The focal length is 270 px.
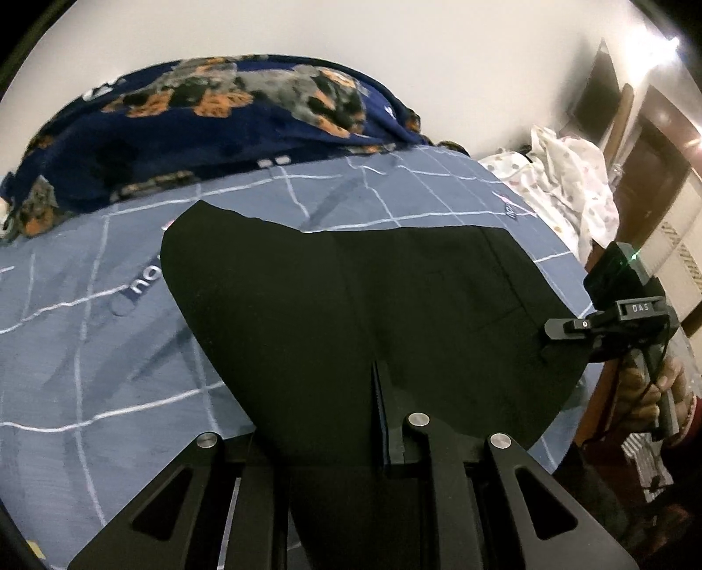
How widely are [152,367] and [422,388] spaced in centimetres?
18.8

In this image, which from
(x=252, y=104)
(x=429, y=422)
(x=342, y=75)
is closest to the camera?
(x=429, y=422)

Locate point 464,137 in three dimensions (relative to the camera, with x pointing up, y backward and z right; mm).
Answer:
(537, -737, 383)

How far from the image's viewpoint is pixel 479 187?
50.1 cm

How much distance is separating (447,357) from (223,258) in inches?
5.88

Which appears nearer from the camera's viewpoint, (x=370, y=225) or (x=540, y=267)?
(x=370, y=225)

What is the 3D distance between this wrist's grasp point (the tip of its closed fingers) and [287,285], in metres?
0.056

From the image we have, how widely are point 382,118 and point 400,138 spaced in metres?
0.092

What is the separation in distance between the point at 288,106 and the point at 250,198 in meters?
0.150

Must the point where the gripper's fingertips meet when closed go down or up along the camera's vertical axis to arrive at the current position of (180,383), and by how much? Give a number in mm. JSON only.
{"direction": "down", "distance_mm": 27}

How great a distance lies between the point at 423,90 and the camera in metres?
0.533

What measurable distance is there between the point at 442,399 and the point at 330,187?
0.292m

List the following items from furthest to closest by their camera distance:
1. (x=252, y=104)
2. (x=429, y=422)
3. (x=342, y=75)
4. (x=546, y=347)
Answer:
1. (x=342, y=75)
2. (x=252, y=104)
3. (x=546, y=347)
4. (x=429, y=422)

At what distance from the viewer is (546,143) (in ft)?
2.476

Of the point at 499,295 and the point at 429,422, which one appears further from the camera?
the point at 499,295

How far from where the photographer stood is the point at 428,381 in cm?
14.8

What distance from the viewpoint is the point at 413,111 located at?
579mm

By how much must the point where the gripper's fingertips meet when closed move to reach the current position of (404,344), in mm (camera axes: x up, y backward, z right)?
(6, -26, 32)

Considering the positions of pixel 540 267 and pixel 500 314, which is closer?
pixel 500 314

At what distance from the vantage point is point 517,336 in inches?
6.92

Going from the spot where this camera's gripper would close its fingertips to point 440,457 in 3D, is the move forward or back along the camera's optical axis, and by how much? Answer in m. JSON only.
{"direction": "back", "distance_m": 0.068}

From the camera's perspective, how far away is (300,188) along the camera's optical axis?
1.049 feet

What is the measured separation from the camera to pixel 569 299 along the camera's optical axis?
34.9cm

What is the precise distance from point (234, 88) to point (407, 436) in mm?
422

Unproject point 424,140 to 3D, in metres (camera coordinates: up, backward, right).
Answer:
(0.419, -0.614, 0.194)

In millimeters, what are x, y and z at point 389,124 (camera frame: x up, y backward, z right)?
(320, -422, 71)

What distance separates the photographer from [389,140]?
0.464m
